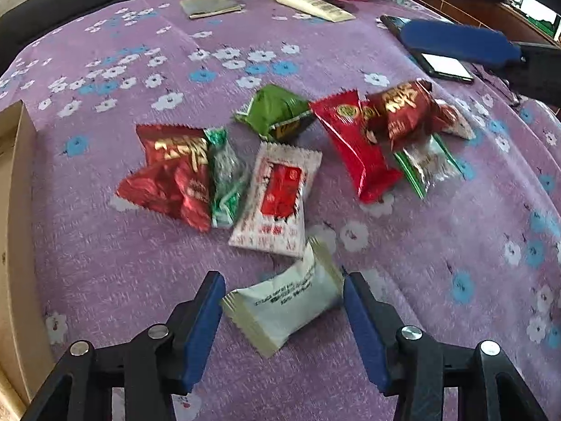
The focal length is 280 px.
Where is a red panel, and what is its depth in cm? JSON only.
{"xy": [274, 200], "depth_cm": 14.5}
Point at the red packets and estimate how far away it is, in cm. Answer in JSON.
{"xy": [172, 175], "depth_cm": 13.4}
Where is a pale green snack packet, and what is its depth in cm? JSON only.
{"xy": [286, 307], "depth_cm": 11.3}
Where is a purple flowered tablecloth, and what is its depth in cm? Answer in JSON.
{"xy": [425, 255], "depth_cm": 14.2}
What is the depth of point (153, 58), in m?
0.248
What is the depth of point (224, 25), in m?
0.299
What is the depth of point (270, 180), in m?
0.154
